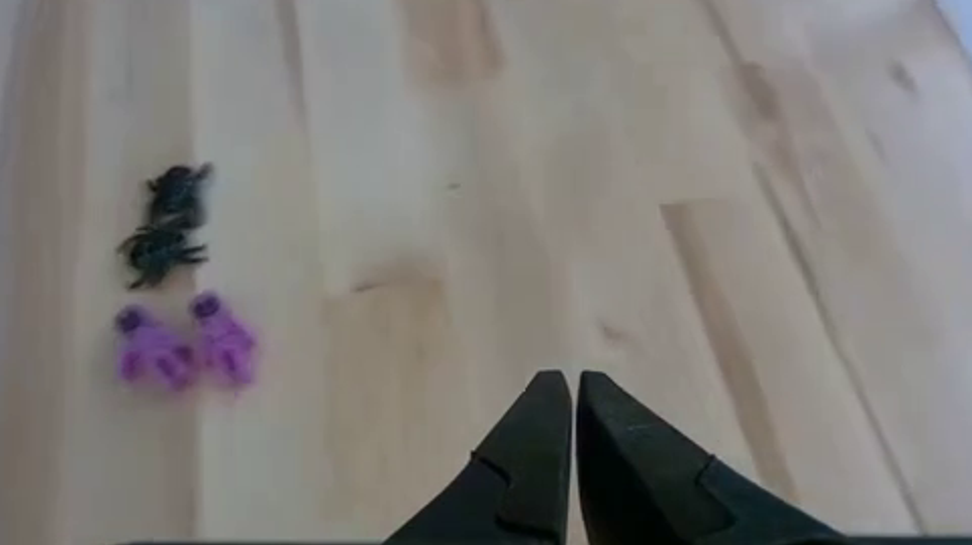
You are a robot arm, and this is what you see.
What's the camera's distance to the purple skeleton near [227, 342]? In cm, please. Leave out the unit. 22.0
Width of the purple skeleton near [227, 342] please. In cm, please. Leave out the unit. 1.7
Length of the purple skeleton near [227, 342] (longest side)? In cm, please. Leave out the unit. 3.2
Between the black spider near [158, 251] and the purple skeleton near [227, 342], what's the distance? In cm, please. Leave out the unit. 5.2
